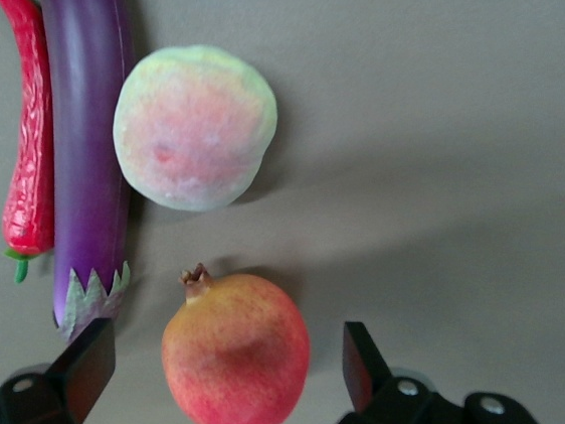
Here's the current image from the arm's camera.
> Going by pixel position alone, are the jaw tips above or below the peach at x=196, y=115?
below
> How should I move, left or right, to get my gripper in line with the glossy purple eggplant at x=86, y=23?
left
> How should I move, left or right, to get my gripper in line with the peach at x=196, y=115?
left
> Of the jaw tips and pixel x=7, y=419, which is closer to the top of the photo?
the jaw tips
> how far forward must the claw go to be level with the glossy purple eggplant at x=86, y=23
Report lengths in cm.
approx. 3.4 centimeters
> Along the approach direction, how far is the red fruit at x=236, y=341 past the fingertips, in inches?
approx. 0.4 inches
